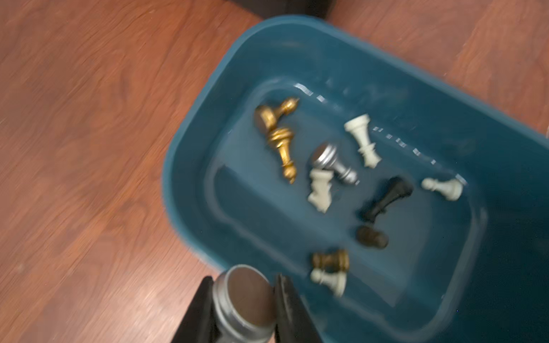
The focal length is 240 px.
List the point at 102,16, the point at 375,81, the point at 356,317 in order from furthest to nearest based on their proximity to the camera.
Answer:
1. the point at 102,16
2. the point at 356,317
3. the point at 375,81

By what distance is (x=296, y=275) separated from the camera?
0.664ft

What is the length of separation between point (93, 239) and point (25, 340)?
3.56 inches

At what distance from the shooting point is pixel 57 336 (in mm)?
188

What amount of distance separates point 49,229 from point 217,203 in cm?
15.4

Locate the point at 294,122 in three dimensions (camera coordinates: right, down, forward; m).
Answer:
(0.016, -0.042, 0.218)

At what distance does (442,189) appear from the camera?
0.216 meters

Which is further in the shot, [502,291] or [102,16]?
[102,16]

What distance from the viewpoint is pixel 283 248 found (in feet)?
0.672

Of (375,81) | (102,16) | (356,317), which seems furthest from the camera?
(102,16)

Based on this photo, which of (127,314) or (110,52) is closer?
(127,314)

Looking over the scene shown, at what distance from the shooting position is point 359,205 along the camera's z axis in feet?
0.706

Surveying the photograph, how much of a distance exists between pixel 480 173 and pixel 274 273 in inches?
6.92

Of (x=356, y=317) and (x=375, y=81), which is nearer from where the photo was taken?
(x=375, y=81)

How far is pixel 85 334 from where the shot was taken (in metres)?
0.190

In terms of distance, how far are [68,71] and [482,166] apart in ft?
1.222

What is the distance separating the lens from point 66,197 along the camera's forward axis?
0.201 meters

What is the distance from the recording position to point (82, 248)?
0.197 meters

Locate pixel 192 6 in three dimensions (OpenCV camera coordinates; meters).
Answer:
(-0.087, -0.162, 0.234)

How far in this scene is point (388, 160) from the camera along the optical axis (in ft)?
0.729

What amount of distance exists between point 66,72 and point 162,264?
201 mm

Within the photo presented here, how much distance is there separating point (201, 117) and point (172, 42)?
121 mm

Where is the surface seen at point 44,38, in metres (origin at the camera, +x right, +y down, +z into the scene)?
(-0.240, -0.129, 0.216)
